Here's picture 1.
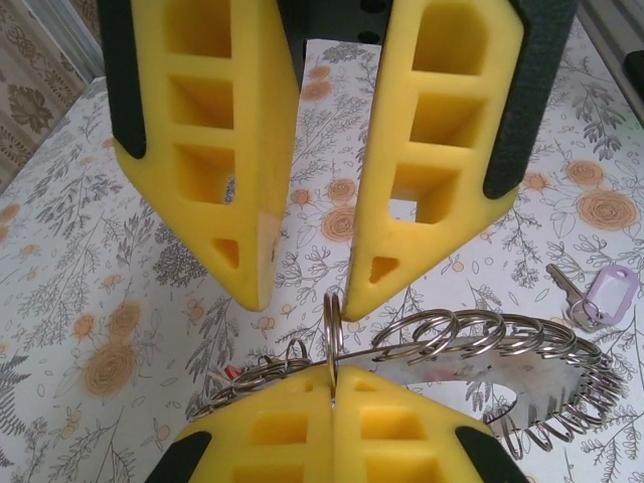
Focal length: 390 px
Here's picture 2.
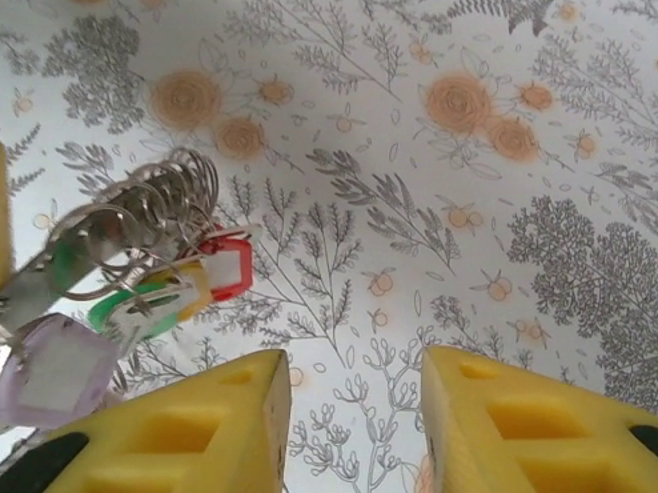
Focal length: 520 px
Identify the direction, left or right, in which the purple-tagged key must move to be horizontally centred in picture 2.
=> right
